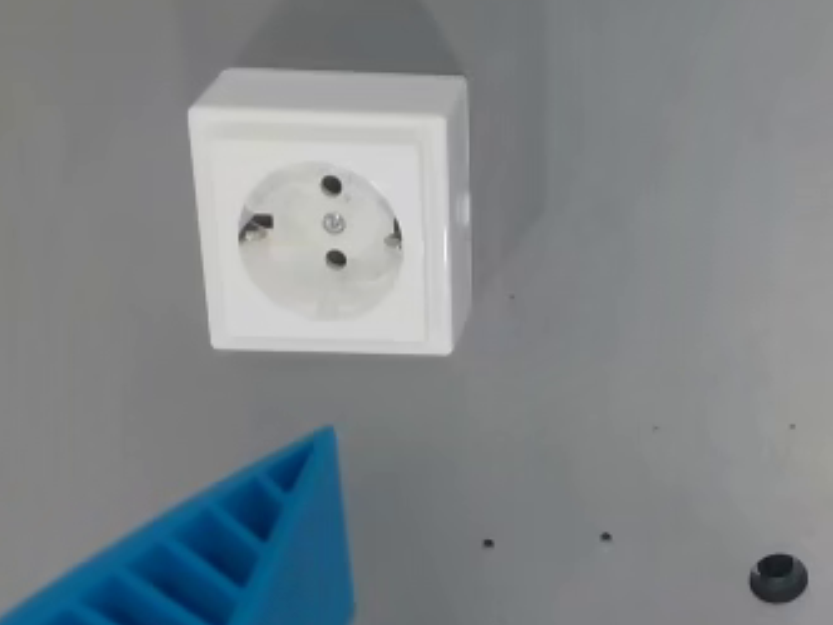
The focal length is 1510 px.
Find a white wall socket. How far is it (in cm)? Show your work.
Location: (329, 176)
Edges: (329, 74), (329, 350)
Span in pixels = 350 - 74 = 276 px
Physical span ≈ 7.1 cm
Depth = focal length · physical span / span in pixels = 1510 · 7.1 / 276 = 38.8 cm
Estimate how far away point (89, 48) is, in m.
0.40
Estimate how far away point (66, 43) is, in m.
0.40
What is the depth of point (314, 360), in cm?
43.7
